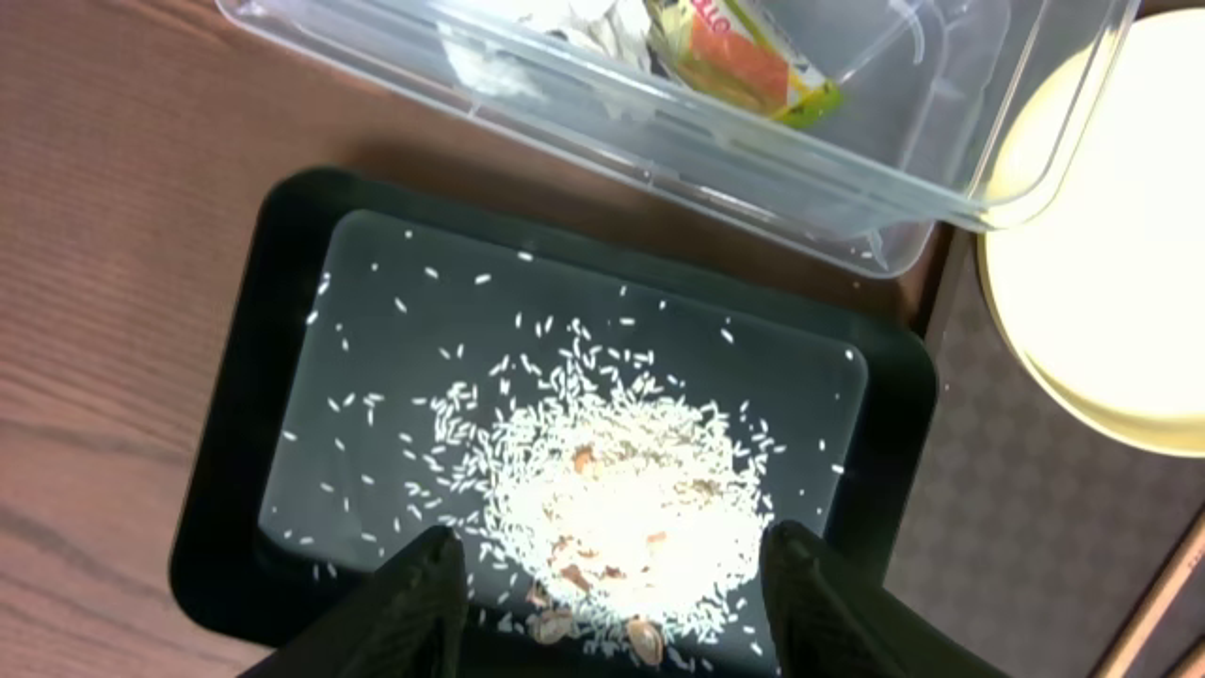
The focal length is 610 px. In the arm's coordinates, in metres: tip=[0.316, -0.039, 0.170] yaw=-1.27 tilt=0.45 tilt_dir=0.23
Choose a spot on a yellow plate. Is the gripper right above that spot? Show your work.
Yellow plate: at (1094, 274)
Going straight down, the gripper lands at: (591, 414)
Error right in the picture ≈ 0.225 m
Error up in the picture ≈ 0.063 m
Picture right, in the arm's axes = (cos(yaw), sin(yaw)) = (cos(-1.27), sin(-1.27)) = (0.296, -0.955)
Picture up, in the arm's axes = (-sin(yaw), cos(yaw)) = (0.955, 0.296)
Move = error right * picture right + error up * picture up = 0.225 * (0.296, -0.955) + 0.063 * (0.955, 0.296) = (0.127, -0.196) m
Goal = tip + move = (0.316, -0.039) + (0.127, -0.196) = (0.443, -0.235) m
Length of the move = sqrt(0.127^2 + (-0.196)^2) = 0.234 m
Lined up (within 0.02 m)? 0.234 >= 0.02, so no
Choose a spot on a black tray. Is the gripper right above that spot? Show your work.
Black tray: at (835, 373)
Going straight down, the gripper lands at: (591, 414)
Error right in the picture ≈ 0.108 m
Error up in the picture ≈ 0.019 m
Picture right, in the arm's axes = (cos(yaw), sin(yaw)) = (cos(-1.27), sin(-1.27)) = (0.296, -0.955)
Picture up, in the arm's axes = (-sin(yaw), cos(yaw)) = (0.955, 0.296)
Move = error right * picture right + error up * picture up = 0.108 * (0.296, -0.955) + 0.019 * (0.955, 0.296) = (0.050, -0.098) m
Goal = tip + move = (0.316, -0.039) + (0.050, -0.098) = (0.366, -0.137) m
Length of the move = sqrt(0.050^2 + (-0.098)^2) = 0.110 m
Lined up (within 0.02 m)? 0.110 >= 0.02, so no
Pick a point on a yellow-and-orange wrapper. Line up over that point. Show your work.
Yellow-and-orange wrapper: at (718, 40)
Going straight down, the gripper lands at: (591, 414)
Error right in the picture ≈ 0.051 m
Error up in the picture ≈ 0.158 m
Picture right, in the arm's axes = (cos(yaw), sin(yaw)) = (cos(-1.27), sin(-1.27)) = (0.296, -0.955)
Picture up, in the arm's axes = (-sin(yaw), cos(yaw)) = (0.955, 0.296)
Move = error right * picture right + error up * picture up = 0.051 * (0.296, -0.955) + 0.158 * (0.955, 0.296) = (0.166, -0.002) m
Goal = tip + move = (0.316, -0.039) + (0.166, -0.002) = (0.482, -0.041) m
Length of the move = sqrt(0.166^2 + (-0.002)^2) = 0.166 m
Already lined up (within 0.02 m)? 0.166 >= 0.02, so no
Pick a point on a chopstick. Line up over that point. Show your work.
Chopstick: at (1160, 594)
Going straight down, the gripper lands at: (591, 414)
Error right in the picture ≈ 0.258 m
Error up in the picture ≈ -0.081 m
Picture right, in the arm's axes = (cos(yaw), sin(yaw)) = (cos(-1.27), sin(-1.27)) = (0.296, -0.955)
Picture up, in the arm's axes = (-sin(yaw), cos(yaw)) = (0.955, 0.296)
Move = error right * picture right + error up * picture up = 0.258 * (0.296, -0.955) + (-0.081) * (0.955, 0.296) = (-0.001, -0.270) m
Goal = tip + move = (0.316, -0.039) + (-0.001, -0.270) = (0.315, -0.309) m
Length of the move = sqrt((-0.001)^2 + (-0.270)^2) = 0.270 m
Already lined up (within 0.02 m)? 0.270 >= 0.02, so no
